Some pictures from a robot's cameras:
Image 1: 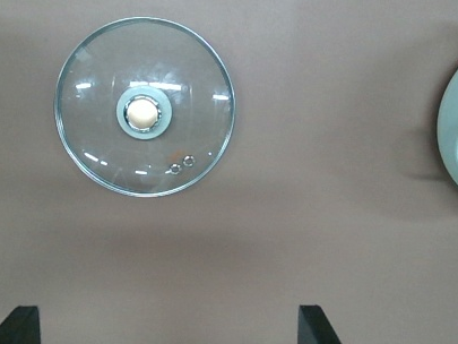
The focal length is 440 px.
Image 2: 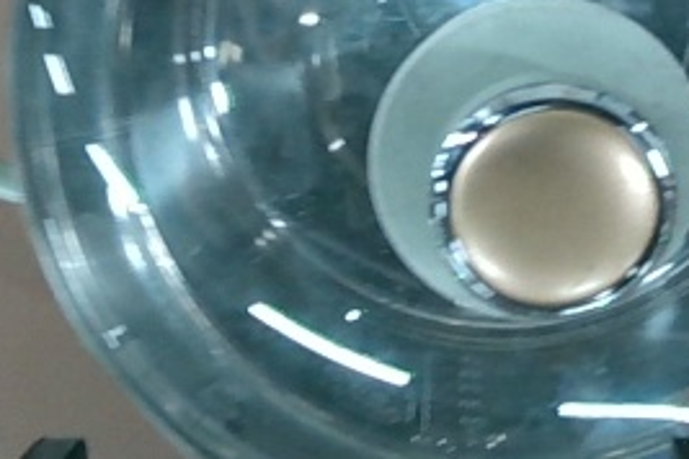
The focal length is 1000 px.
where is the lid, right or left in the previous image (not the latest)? left
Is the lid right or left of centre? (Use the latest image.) right
